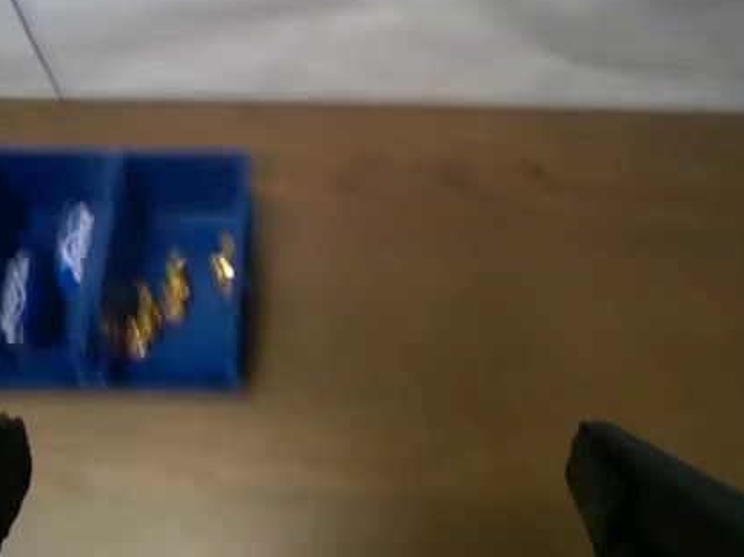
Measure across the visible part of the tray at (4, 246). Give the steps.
Physical size ≈ 16.7 cm
Edges: (2, 387), (6, 150)
Apparent size = √((6 − 2)² + (387 − 150)²) = 237 px
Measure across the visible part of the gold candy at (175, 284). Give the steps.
Physical size ≈ 5.6 cm
Edges: (173, 253), (178, 321)
Apparent size = √((178 − 173)² + (321 − 253)²) = 68 px
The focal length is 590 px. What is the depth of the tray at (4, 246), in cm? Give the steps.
Depth = focal length × physical size ÷ apparent size = 590 × 16.7 ÷ 237 = 41.6 cm
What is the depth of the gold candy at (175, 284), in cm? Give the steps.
Depth = focal length × physical size ÷ apparent size = 590 × 5.6 ÷ 68 = 48.6 cm
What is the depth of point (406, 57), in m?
0.501
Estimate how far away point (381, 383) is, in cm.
42.7
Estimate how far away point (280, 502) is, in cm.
38.5
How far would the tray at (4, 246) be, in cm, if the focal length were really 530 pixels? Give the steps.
Depth = focal length × physical size ÷ apparent size = 530 × 16.7 ÷ 237 = 37.3 cm
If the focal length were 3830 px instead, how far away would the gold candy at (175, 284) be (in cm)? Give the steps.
Depth = focal length × physical size ÷ apparent size = 3830 × 5.6 ÷ 68 = 315.4 cm
